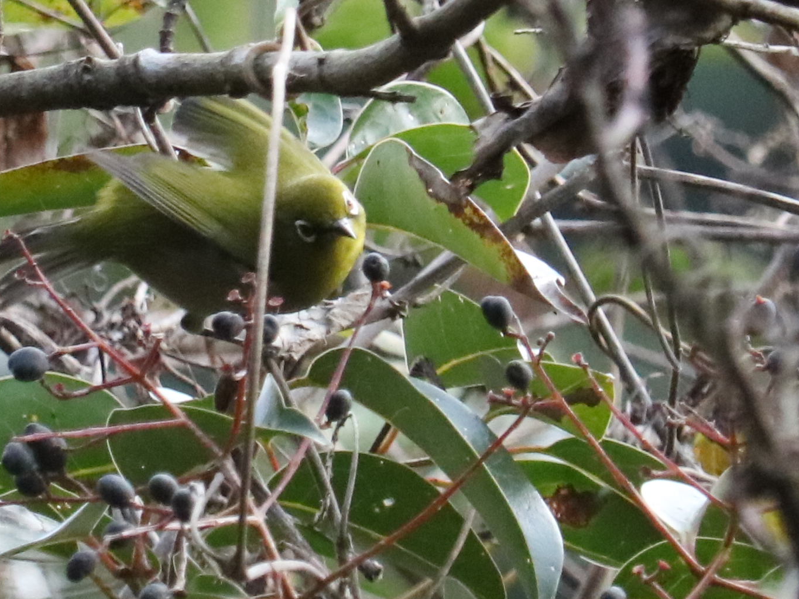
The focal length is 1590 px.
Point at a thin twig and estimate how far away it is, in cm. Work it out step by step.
Location: (263, 278)
Edges: (240, 570), (290, 8)
Apparent span = √((290 - 240)² + (570 - 8)²) = 564 px
Real span ≈ 13.8 cm
Depth = focal length · real span / apparent span = 1590 · 13.8 / 564 = 38.9 cm
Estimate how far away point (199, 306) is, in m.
0.594
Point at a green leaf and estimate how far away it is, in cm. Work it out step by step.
Location: (181, 439)
Edges: (109, 446), (312, 424)
Apparent span = √((312 - 109)² + (446 - 424)²) = 204 px
Real span ≈ 5.8 cm
Depth = focal length · real span / apparent span = 1590 · 5.8 / 204 = 45.2 cm
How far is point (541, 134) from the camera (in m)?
0.430
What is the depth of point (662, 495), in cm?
45.6
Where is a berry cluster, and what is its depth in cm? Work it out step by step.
Location: (128, 520)
Edges: (77, 581), (172, 475)
Apparent span = √((172 - 77)² + (581 - 475)²) = 142 px
Real span ≈ 3.7 cm
Depth = focal length · real span / apparent span = 1590 · 3.7 / 142 = 41.4 cm
